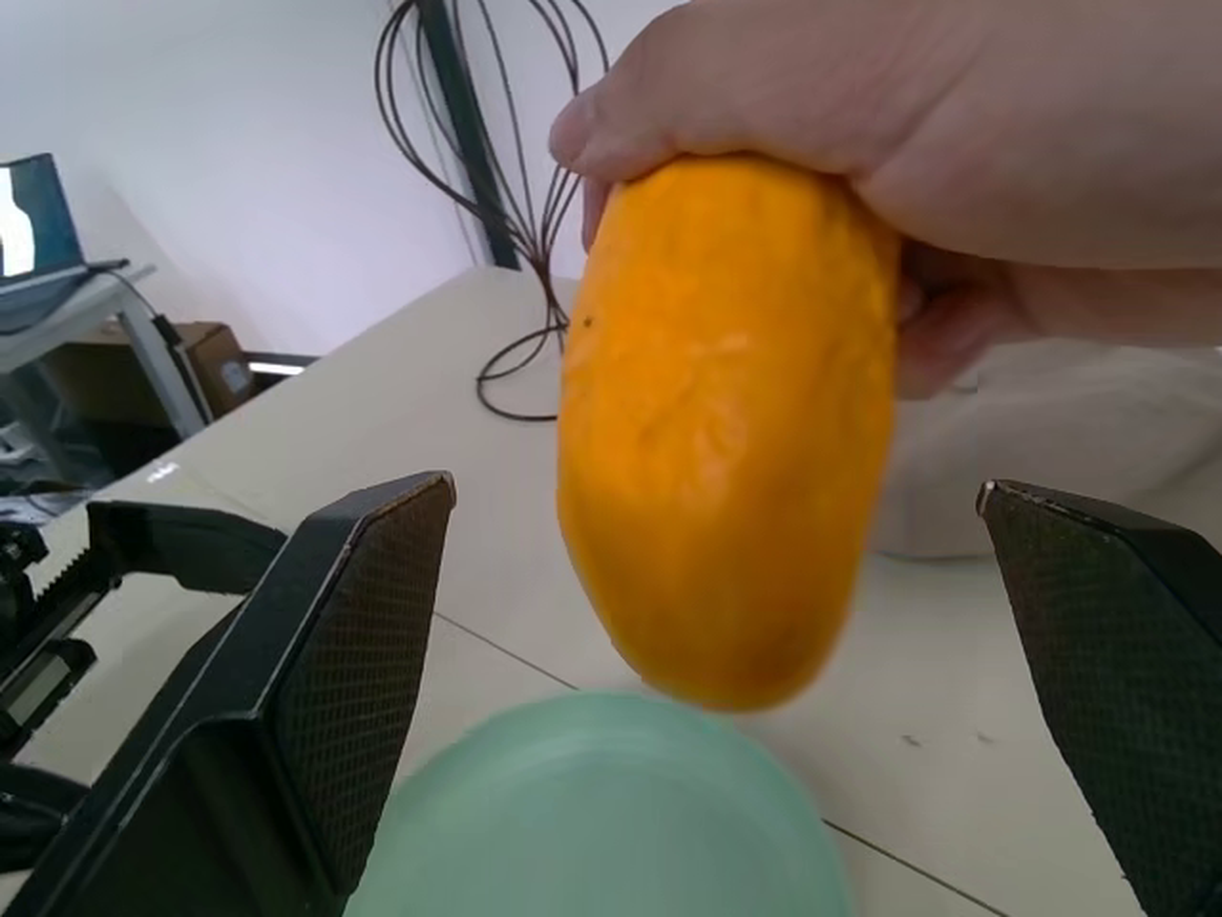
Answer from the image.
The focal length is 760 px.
**Question:** Tell me how wide the fruit is.
**Answer:** 47 millimetres

**Question:** Sanity check: how long is the fruit really?
**Answer:** Around 77 millimetres, longest side.

